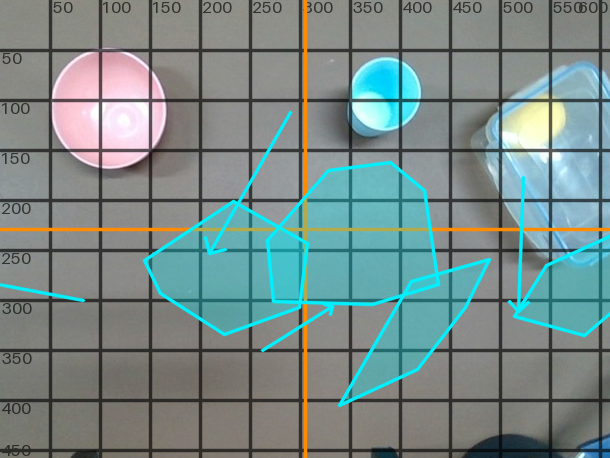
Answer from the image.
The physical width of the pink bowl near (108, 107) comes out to 13.7 cm.
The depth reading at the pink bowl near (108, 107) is 57.7 cm.
